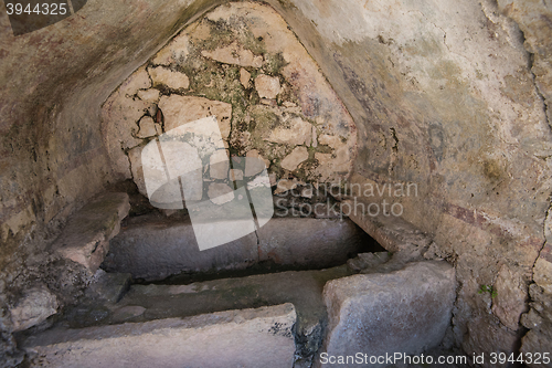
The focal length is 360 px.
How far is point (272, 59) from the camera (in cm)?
222.7
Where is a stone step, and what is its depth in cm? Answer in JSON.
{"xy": [242, 253], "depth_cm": 222.6}
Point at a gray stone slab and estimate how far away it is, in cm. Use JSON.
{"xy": [389, 311], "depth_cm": 151.3}
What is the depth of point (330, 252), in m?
2.318
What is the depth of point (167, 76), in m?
2.164
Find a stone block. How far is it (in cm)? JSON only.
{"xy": [176, 342], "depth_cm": 134.9}
